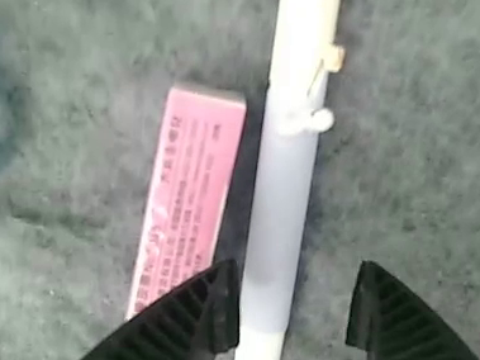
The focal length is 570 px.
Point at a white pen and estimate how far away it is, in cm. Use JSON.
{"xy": [296, 126], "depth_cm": 12.2}
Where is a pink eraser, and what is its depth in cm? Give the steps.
Location: (184, 203)
Endpoints: (147, 200), (221, 214)
Size in pixels = √((221 − 147)² + (214 − 200)²) = 75 px
True size ≈ 1.6 cm
Distance from the camera = focal length × true size ÷ size in pixels = 570 × 1.6 ÷ 75 = 12.2 cm
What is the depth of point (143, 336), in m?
0.102
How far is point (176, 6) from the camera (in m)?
0.121
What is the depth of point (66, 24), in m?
0.122
